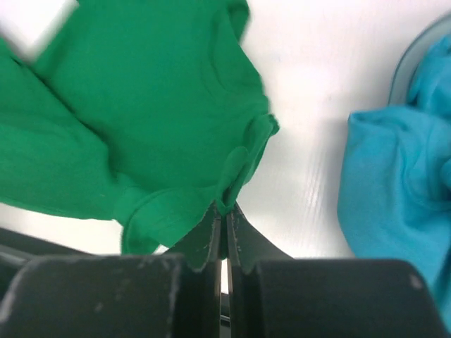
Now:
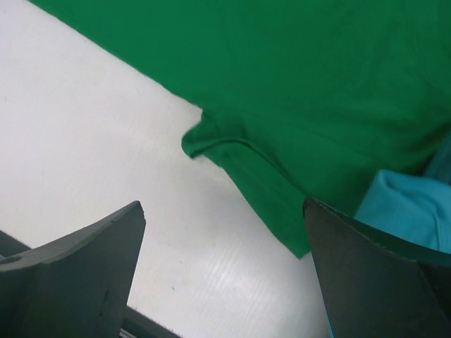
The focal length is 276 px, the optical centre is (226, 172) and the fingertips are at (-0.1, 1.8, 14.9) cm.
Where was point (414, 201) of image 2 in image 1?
[381, 124]
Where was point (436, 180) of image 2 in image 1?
[398, 105]
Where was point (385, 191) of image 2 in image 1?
[356, 125]
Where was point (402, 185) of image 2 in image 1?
[371, 116]
